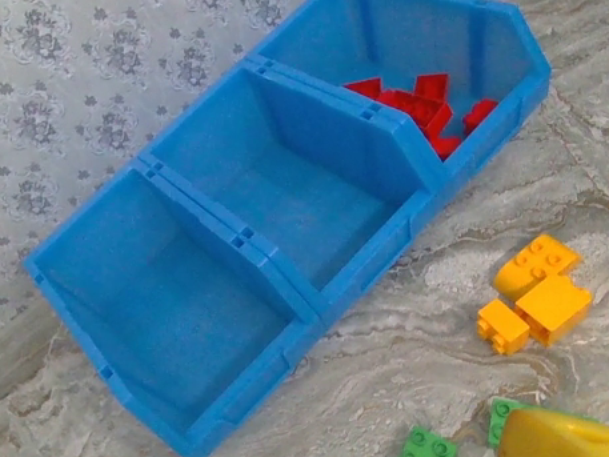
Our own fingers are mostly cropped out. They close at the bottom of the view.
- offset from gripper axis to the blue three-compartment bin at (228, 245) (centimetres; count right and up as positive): -0.4, -11.1
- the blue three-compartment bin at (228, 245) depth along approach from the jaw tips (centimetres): 31.5
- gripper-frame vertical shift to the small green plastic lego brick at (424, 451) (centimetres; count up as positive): -21.9
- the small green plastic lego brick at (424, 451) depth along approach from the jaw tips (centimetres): 20.3
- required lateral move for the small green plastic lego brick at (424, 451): right
